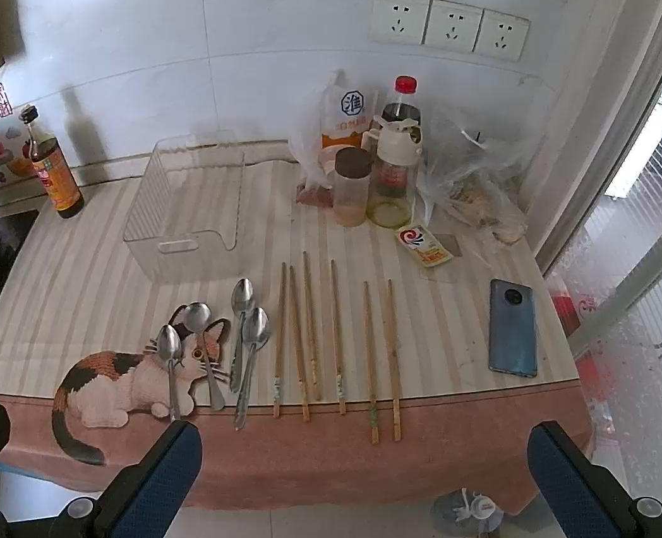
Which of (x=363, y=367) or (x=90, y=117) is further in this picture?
(x=90, y=117)

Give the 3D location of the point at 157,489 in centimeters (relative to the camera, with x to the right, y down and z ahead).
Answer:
(-4.5, 5.4, 8.0)

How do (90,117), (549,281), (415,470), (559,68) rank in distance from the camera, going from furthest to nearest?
(549,281), (90,117), (559,68), (415,470)

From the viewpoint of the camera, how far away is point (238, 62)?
0.564m

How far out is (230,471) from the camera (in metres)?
0.387

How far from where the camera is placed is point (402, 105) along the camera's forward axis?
54.4 centimetres

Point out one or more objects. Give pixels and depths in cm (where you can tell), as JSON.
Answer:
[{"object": "cat-print tablecloth", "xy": [71, 287], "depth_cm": 53.6}, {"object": "blue phone", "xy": [513, 334], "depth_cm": 49.2}, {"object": "clear plastic bin", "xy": [188, 202]}, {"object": "dark sauce bottle", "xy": [55, 167], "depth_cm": 55.9}]

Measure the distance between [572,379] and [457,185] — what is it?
35.6cm

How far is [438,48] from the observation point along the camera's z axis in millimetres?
549

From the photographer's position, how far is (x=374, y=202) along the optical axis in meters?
0.629

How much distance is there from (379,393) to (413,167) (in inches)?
12.35

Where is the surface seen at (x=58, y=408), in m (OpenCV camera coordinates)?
(-0.380, 0.174, 0.412)

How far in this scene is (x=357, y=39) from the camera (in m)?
0.543

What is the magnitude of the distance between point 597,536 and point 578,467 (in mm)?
20

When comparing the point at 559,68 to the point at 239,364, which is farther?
the point at 559,68

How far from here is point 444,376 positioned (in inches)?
18.14

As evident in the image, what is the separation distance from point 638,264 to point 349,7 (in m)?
0.588

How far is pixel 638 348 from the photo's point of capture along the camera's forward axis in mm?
467
